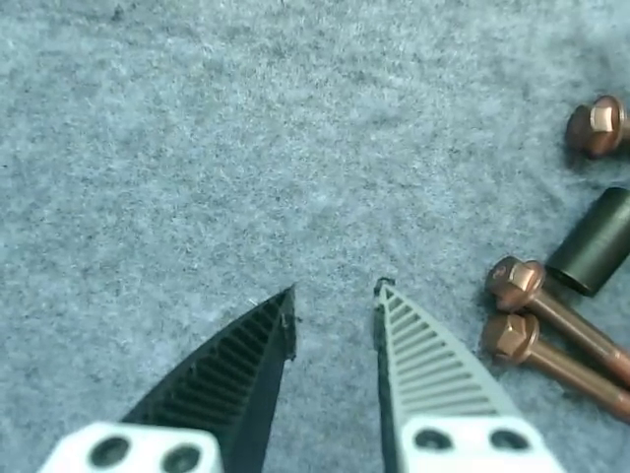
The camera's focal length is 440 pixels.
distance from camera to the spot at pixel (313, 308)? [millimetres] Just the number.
163
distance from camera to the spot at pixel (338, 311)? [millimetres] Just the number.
162
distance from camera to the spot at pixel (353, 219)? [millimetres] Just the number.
161
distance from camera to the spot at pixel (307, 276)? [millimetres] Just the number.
162
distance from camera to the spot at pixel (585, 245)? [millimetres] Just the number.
144
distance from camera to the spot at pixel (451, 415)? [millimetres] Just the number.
80
